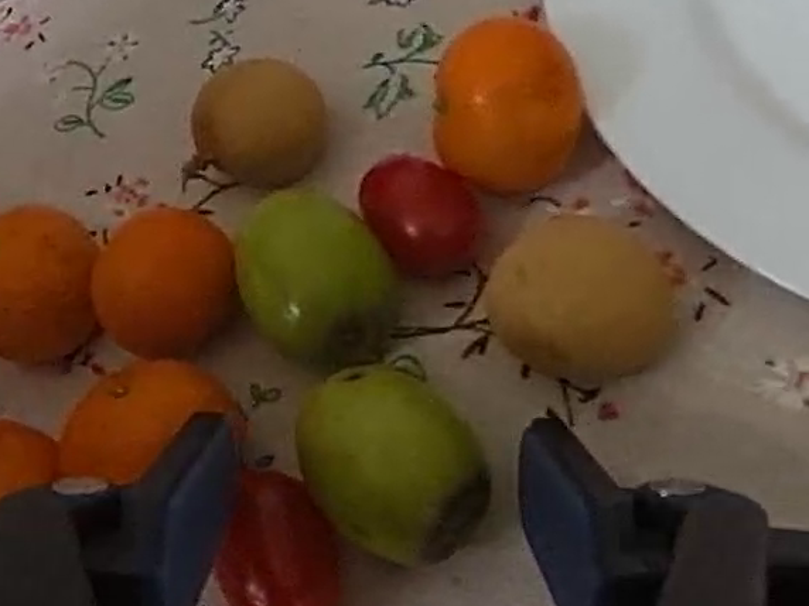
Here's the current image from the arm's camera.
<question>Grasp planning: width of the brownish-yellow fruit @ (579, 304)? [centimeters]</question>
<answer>3.0 cm</answer>
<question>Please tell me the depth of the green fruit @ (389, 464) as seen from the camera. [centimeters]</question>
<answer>15.5 cm</answer>
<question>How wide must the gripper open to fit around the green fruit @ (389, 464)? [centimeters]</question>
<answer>3.4 cm</answer>
